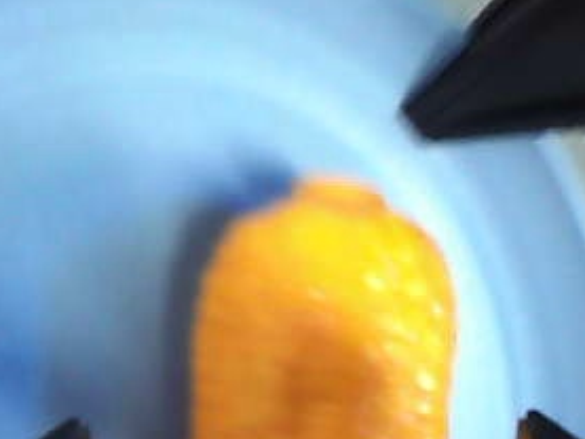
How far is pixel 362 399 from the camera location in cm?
20.4

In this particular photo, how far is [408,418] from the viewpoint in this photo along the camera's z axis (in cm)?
20.7

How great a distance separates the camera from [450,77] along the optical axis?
0.691 feet

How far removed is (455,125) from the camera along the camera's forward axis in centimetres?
21.6

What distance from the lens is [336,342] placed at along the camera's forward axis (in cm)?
20.6

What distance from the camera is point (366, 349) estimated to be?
0.675ft

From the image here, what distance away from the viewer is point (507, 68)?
0.201 metres
